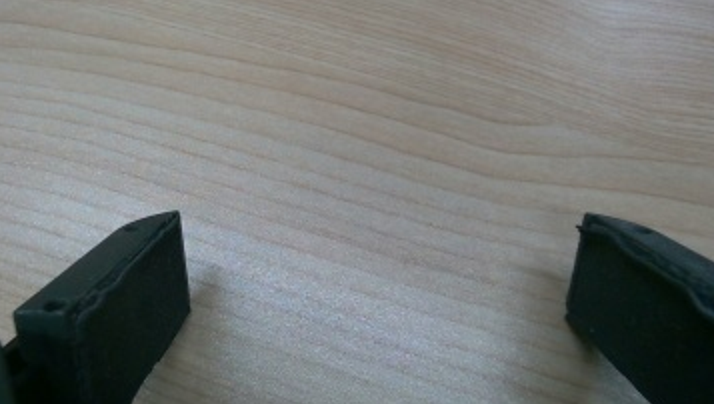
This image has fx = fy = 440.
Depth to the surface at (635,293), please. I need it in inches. 2.9
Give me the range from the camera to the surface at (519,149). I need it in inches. 5.0
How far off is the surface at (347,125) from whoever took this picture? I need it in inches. 5.0
